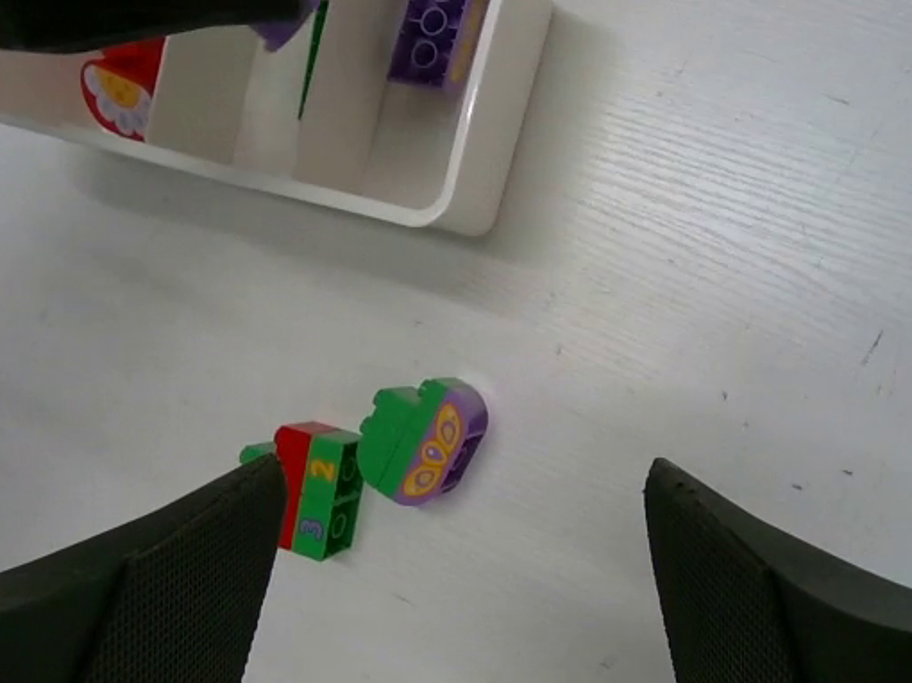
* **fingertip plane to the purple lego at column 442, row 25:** 27.9 cm
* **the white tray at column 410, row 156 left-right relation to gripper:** left
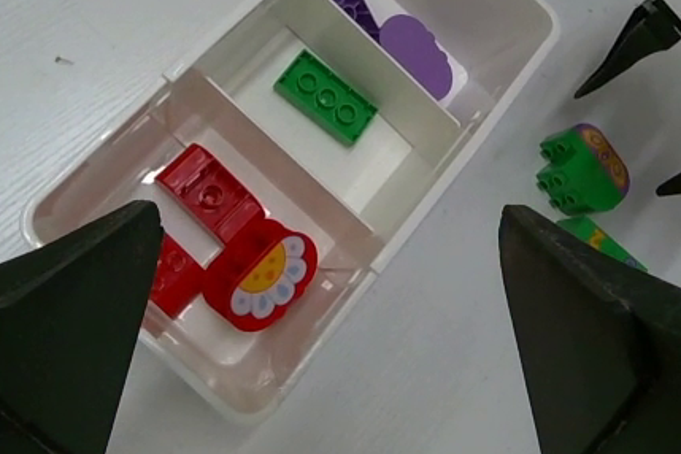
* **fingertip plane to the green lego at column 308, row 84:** 20.8 cm
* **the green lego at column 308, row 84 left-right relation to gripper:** left
